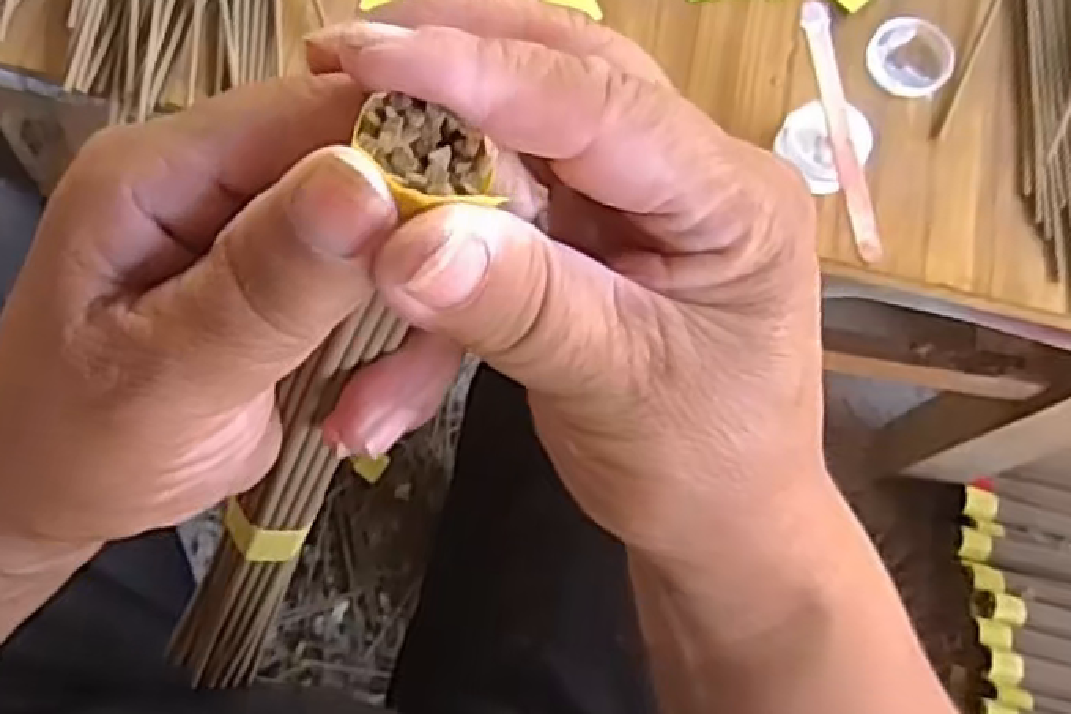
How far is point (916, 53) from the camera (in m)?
0.483
